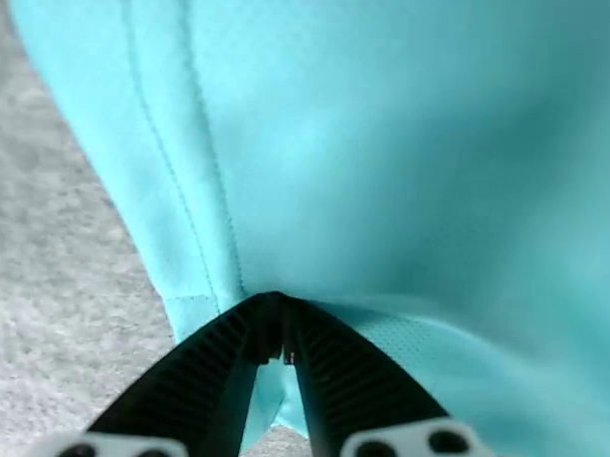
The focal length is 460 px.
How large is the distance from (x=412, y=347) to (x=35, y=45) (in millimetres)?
112

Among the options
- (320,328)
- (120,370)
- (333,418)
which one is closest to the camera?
(333,418)

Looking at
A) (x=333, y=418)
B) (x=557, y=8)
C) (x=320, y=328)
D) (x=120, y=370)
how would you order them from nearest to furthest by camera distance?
1. (x=557, y=8)
2. (x=333, y=418)
3. (x=320, y=328)
4. (x=120, y=370)

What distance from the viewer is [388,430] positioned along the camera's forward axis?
78 mm

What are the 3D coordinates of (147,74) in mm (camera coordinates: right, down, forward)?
(-26, -25, 74)

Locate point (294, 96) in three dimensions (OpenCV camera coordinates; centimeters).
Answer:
(-0.2, -2.2, 7.7)

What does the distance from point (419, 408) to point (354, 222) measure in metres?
0.039

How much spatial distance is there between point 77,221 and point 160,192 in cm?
2.2

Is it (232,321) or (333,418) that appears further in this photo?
(232,321)

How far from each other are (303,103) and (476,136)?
30mm

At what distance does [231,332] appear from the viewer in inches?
4.23

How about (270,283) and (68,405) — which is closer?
(270,283)

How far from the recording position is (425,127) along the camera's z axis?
0.260 feet

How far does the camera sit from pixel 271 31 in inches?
2.74

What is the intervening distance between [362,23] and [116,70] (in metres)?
0.040

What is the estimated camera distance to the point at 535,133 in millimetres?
78

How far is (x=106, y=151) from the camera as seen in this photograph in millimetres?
85

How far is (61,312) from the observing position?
0.128m

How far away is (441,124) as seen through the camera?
79 millimetres

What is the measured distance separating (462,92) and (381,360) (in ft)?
0.187

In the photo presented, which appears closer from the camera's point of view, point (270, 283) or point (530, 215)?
point (530, 215)

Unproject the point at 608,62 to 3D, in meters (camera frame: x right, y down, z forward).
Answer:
(0.045, -0.024, 0.068)

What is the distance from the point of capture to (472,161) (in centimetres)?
8.4
